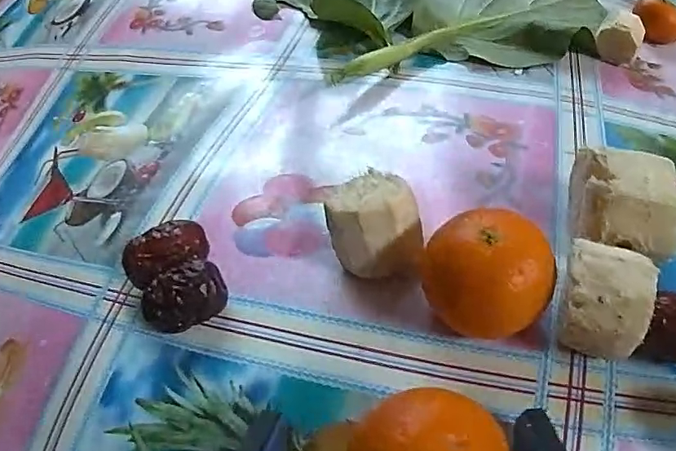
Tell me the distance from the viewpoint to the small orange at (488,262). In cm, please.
Maybe 11.8 centimeters.
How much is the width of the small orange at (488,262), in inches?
1.3 inches
